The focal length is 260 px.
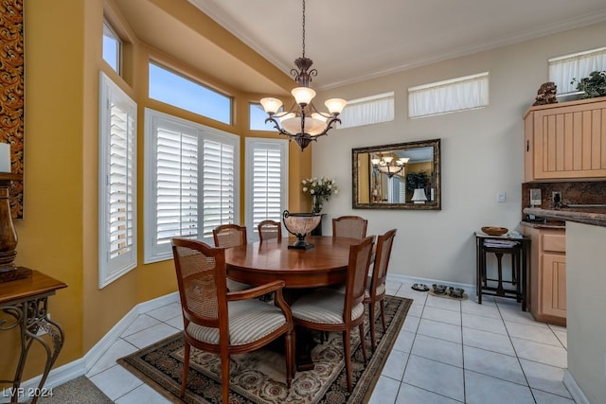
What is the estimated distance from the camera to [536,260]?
2.69 metres

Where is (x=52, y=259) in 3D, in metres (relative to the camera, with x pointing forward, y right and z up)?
(1.75, -1.71, -0.39)

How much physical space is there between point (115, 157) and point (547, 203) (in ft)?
15.1

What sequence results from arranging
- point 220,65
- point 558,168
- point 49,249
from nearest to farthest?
point 49,249 → point 558,168 → point 220,65

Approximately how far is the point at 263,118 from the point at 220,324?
143 inches

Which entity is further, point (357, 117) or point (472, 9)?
point (357, 117)

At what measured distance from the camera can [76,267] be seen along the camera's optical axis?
1.83 meters

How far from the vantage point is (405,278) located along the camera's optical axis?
392 centimetres

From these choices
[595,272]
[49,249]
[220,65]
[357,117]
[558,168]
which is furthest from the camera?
[357,117]

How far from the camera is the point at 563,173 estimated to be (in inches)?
106

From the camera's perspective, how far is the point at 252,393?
1641mm

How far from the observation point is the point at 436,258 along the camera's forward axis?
371cm

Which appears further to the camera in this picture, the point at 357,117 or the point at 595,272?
the point at 357,117

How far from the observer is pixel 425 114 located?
3797 millimetres

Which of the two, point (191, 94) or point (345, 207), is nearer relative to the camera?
point (191, 94)

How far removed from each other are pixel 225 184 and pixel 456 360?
10.7 feet

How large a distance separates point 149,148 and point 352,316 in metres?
2.74

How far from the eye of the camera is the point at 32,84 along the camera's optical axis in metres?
1.67

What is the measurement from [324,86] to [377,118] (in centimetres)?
116

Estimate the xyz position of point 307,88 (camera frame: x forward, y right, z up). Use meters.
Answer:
(2.36, 0.04, 1.04)

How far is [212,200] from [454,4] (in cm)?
364

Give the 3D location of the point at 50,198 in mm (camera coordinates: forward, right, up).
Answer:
(1741, -1709, 26)

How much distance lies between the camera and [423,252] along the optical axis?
379cm
